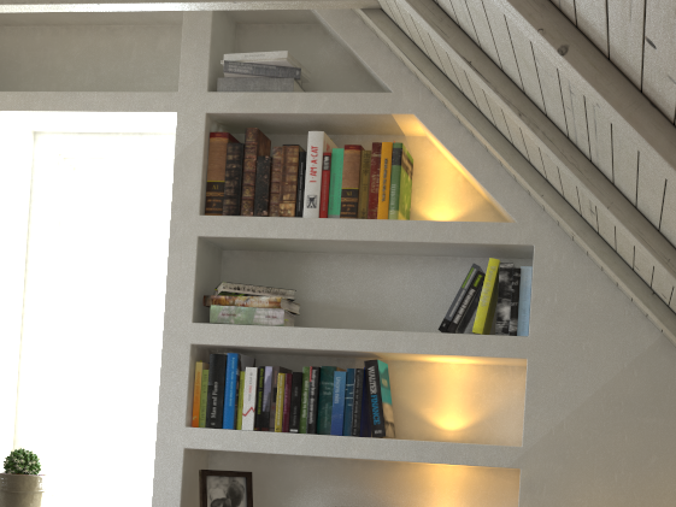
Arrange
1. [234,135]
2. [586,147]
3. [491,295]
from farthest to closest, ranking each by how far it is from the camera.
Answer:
1. [234,135]
2. [491,295]
3. [586,147]

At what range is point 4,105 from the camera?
3.65m

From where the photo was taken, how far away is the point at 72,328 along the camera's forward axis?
3.84 metres

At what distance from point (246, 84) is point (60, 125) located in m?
0.70

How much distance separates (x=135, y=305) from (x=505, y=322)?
1.37 metres

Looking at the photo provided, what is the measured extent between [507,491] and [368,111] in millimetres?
1228

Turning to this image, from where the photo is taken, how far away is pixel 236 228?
3.36 m

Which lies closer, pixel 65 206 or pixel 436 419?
pixel 436 419

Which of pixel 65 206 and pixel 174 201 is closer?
pixel 174 201

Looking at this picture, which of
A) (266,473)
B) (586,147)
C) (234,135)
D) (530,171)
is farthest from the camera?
(234,135)

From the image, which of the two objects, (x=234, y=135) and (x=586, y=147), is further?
(x=234, y=135)

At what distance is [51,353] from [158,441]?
68 cm

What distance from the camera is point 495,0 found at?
153 cm

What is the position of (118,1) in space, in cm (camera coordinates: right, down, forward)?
(-56, -63, 298)

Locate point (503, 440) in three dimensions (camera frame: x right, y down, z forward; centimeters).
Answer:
(51, 57, 321)

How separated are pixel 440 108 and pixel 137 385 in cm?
141

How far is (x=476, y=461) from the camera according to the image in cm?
302

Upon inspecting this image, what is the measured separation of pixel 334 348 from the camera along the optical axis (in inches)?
126

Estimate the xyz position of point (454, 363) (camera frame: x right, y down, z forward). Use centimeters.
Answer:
(36, 34, 330)

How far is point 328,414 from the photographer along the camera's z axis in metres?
3.21

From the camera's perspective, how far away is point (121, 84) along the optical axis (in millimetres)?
3789

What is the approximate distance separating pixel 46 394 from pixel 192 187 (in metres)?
0.93

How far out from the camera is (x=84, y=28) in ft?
12.7
